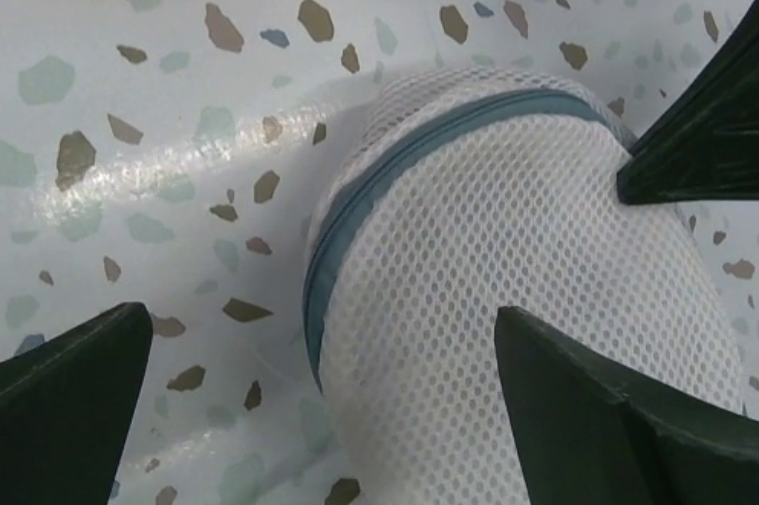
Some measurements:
the laundry bag at x=472, y=204 approach depth from the jaw tips (millimeters): 48
the laundry bag at x=472, y=204 left-right offset relative to the gripper (millimeters; use signs: + is left): -46
